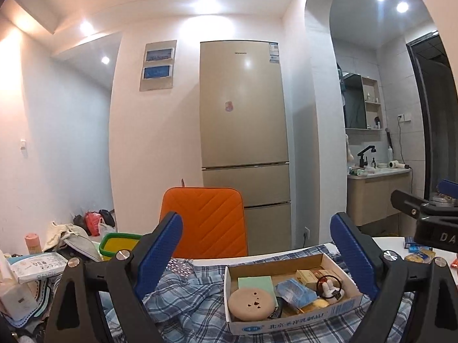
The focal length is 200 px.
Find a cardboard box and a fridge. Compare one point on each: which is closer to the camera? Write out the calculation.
Cardboard box: at (281, 271), depth: about 42.0 cm
Fridge: at (241, 95), depth: about 116.1 cm
Depths: 42.0 < 116.1
Answer: cardboard box
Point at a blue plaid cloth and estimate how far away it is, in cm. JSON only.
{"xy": [185, 309], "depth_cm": 26.1}
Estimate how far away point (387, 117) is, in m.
1.967
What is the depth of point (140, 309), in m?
0.041
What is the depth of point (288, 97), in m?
1.775
